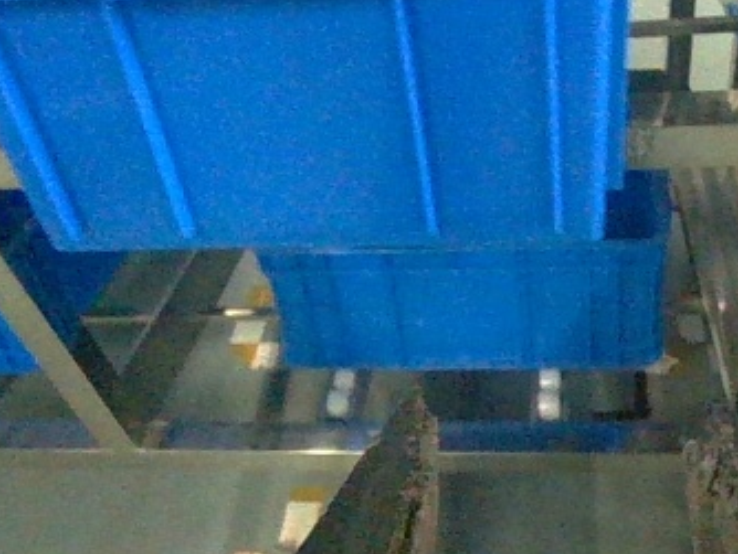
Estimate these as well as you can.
Question: Measured from the camera, is the spot at column 23, row 133 farther than the spot at column 345, row 360? (Y/N)
Answer: N

Question: The spot at column 91, row 133 to the spot at column 23, row 133, how far?
Answer: 3.3 cm

Question: Between the spot at column 69, row 396 and the spot at column 98, row 217, which is further from where the shot was taken?
Answer: The spot at column 69, row 396

Question: For the log: distance between the spot at column 98, row 217 and the spot at column 69, row 396?
Answer: 45.8 cm

Question: farther from camera: the spot at column 431, row 299 or the spot at column 47, row 188?
Answer: The spot at column 431, row 299

Question: Distance between the spot at column 47, row 188 and the spot at column 345, row 360 please
Answer: 53.3 cm

